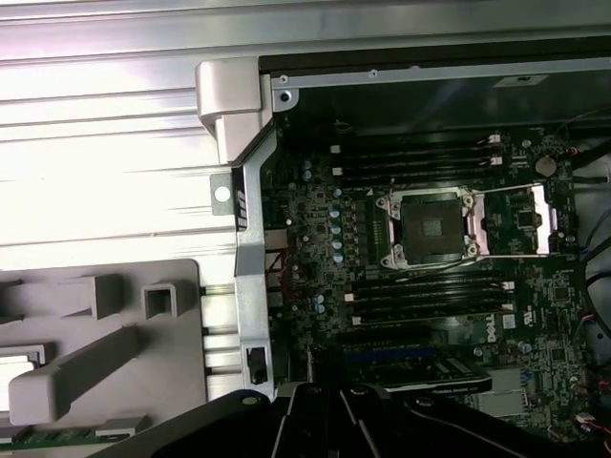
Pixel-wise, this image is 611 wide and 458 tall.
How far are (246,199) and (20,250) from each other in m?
0.291

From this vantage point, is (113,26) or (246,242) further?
(113,26)

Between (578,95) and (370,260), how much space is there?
20.3 centimetres

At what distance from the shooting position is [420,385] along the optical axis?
0.940ft

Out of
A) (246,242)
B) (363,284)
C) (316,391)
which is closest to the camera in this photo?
(316,391)

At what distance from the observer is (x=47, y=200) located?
0.370 metres

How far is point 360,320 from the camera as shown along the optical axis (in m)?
0.339

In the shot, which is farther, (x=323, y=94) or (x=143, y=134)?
(x=143, y=134)

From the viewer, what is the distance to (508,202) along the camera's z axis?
0.360 metres

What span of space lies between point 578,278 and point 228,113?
0.359 meters

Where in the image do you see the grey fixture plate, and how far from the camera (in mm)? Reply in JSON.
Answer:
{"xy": [115, 325], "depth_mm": 364}

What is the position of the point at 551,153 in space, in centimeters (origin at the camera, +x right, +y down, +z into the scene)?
(23.9, -8.0, 36.2)

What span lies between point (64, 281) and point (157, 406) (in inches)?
5.78

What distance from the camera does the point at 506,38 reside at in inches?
14.74

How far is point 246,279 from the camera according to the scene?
0.667 feet

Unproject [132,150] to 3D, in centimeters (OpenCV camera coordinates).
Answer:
(-16.9, -8.5, 37.1)

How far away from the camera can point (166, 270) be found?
36.7cm

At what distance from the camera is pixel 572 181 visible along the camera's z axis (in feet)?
1.187

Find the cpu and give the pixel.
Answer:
(16,366)
